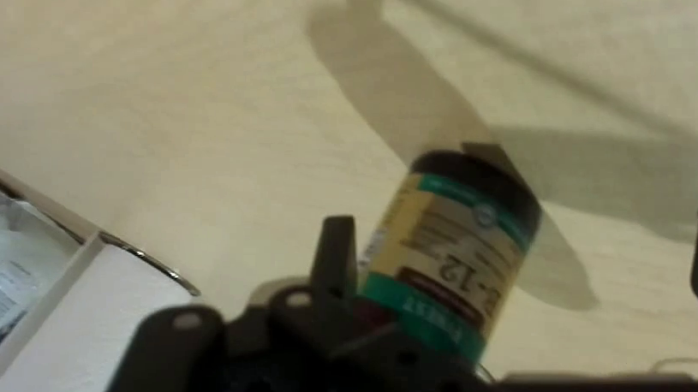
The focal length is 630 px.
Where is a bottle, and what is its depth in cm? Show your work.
Location: (450, 254)
Opposite edges: (385, 213), (516, 277)
Size in the image = √((516 - 385)² + (277 - 213)²) = 146 px
Physical size ≈ 4.3 cm
Depth = focal length · physical size / size in the image = 630 · 4.3 / 146 = 18.6 cm
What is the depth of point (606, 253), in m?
0.213
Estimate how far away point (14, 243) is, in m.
0.892
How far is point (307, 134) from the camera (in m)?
0.249
